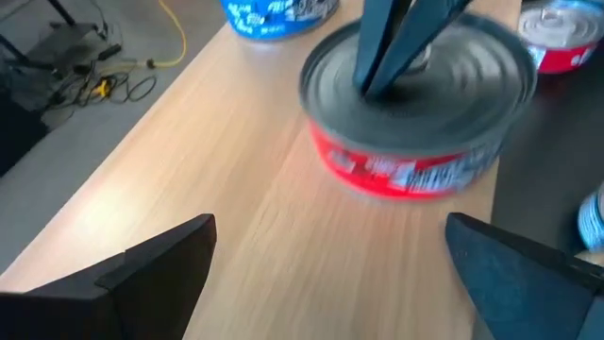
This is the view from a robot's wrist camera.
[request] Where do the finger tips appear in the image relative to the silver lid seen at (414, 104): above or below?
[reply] below
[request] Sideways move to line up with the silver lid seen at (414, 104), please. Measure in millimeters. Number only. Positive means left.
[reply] -32
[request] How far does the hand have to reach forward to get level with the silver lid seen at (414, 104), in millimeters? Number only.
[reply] 21
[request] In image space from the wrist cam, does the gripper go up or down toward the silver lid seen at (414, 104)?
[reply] up
